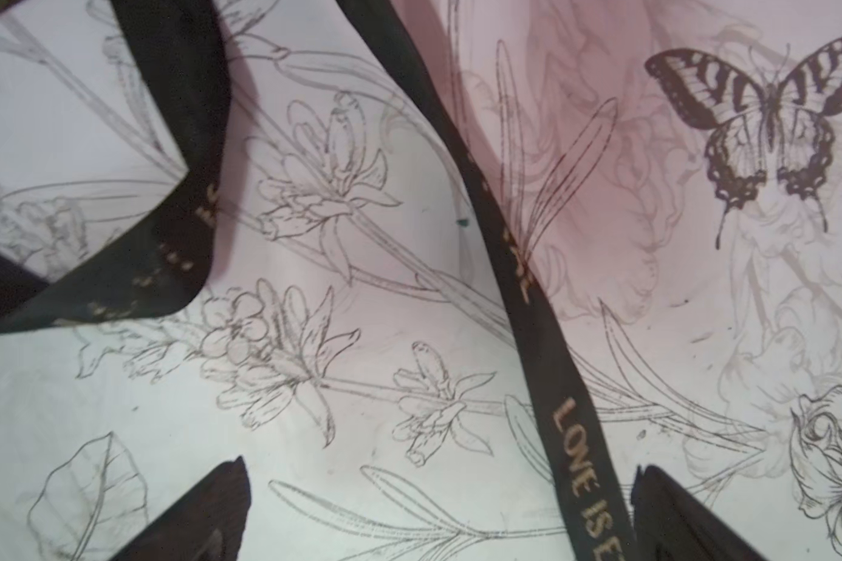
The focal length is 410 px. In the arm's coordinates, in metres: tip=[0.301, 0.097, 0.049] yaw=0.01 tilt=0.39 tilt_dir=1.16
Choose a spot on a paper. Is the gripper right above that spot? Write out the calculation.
Paper: pixel (811, 363)
Going straight down, the gripper lands at: (412, 404)
Offset right in the picture ≈ 0.156 m
Offset up in the picture ≈ 0.003 m
Picture right, in the arm's axes = (cos(yaw), sin(yaw)) = (cos(0.01), sin(0.01)) = (1.000, 0.010)
Picture up, in the arm's axes = (-sin(yaw), cos(yaw)) = (-0.010, 1.000)
Move = offset right × picture right + offset up × picture up = 0.156 × (1.000, 0.010) + 0.003 × (-0.010, 1.000) = (0.156, 0.005) m
Goal = tip + move = (0.301, 0.097) + (0.156, 0.005) = (0.457, 0.102) m
Length of the move = √(0.156² + 0.005²) = 0.156 m
Lined up (within 0.02 m)? 0.156 ≥ 0.02, so no
